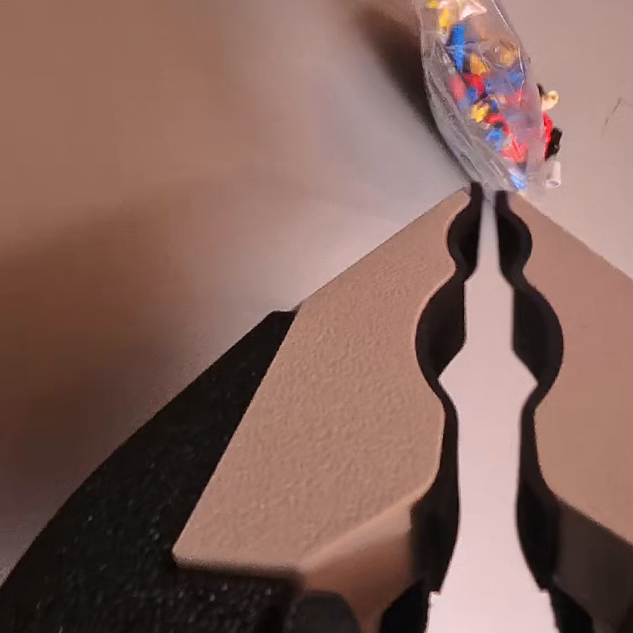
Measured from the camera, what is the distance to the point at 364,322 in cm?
9.6

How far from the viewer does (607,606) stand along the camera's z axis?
0.069m

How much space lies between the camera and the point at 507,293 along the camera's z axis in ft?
0.714

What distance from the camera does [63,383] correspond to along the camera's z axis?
0.564 ft

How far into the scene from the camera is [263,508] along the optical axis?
2.94 inches

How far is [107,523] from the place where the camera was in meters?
0.078

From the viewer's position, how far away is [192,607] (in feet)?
0.224

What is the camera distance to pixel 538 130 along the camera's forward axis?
15.7cm

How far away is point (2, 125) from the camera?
17.5 cm
